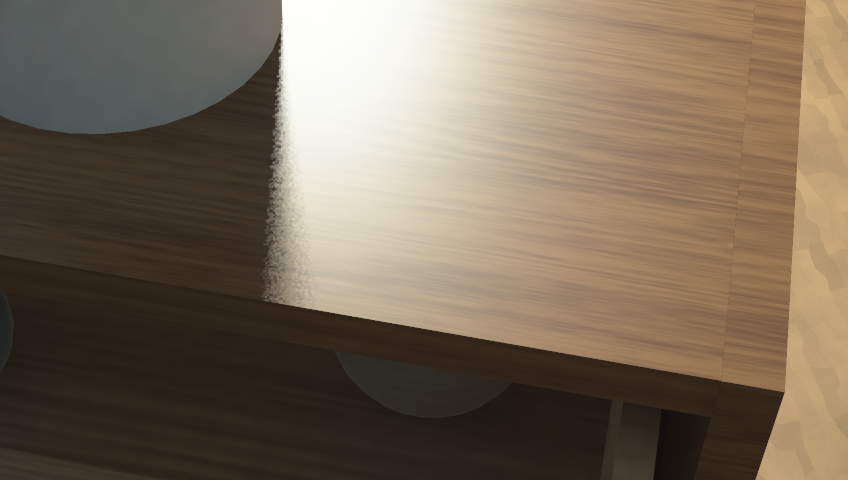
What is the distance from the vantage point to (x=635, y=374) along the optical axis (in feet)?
0.914

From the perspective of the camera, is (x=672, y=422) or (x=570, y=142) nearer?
(x=570, y=142)

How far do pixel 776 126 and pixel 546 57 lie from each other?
0.171 feet

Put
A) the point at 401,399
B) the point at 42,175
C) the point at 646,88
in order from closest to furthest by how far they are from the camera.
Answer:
the point at 42,175 < the point at 646,88 < the point at 401,399

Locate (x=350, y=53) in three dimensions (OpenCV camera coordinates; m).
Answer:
(-0.016, -0.041, 0.333)

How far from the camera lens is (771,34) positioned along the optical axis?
340 millimetres

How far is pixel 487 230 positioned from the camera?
0.298m

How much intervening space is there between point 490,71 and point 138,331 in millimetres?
153

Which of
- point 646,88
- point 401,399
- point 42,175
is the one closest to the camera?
point 42,175

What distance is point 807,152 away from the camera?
0.862m

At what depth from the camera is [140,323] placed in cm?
43.4

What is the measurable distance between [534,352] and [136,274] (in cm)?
7.7

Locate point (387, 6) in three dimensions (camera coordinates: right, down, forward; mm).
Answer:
(-8, -53, 344)

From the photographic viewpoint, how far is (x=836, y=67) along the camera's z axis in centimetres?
91.2

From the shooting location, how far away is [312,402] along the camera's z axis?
0.417m

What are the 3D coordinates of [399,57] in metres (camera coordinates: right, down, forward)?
(-0.005, -0.040, 0.333)

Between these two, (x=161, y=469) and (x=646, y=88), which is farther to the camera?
(x=161, y=469)

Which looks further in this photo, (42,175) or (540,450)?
(540,450)

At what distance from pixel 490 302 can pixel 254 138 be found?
2.54 inches

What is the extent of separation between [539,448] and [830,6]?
621 millimetres

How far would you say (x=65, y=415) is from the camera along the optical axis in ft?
1.351

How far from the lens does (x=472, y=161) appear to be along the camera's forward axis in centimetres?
31.1

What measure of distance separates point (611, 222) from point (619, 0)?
7.0 cm
